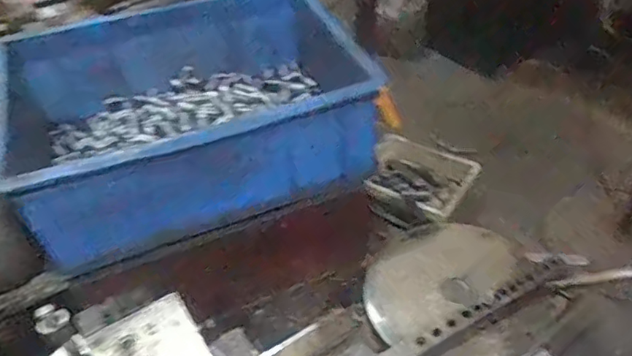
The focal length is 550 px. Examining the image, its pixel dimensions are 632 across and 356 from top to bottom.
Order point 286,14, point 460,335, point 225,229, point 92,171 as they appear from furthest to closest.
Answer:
point 286,14 > point 225,229 > point 92,171 > point 460,335

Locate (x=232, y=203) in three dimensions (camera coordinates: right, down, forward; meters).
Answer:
(-0.096, 0.030, 0.666)

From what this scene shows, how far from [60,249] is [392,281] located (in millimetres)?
350

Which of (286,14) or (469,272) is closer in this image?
(469,272)

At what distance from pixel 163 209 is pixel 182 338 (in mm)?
178

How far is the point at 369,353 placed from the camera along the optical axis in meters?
0.577

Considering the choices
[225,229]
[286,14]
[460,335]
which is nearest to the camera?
[460,335]

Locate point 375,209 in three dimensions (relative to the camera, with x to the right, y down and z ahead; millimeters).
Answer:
(93, 48, 851)

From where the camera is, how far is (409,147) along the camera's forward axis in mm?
936

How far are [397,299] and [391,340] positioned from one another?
51 mm

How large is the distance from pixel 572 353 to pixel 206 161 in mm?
497

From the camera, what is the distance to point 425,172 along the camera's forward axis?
0.925 m

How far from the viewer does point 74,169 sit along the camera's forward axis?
58.9 cm

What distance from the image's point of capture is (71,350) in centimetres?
48.6

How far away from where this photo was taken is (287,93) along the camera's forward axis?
0.809 m

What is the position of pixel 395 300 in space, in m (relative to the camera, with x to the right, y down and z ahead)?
(0.085, 0.129, 0.580)

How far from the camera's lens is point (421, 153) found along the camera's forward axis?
3.065 ft

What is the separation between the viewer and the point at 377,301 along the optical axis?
58.4cm

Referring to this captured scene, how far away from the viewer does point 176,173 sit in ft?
2.064

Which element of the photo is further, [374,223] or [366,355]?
[374,223]

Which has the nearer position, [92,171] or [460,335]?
[460,335]

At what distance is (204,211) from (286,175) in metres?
0.102

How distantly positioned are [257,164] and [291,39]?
278 millimetres
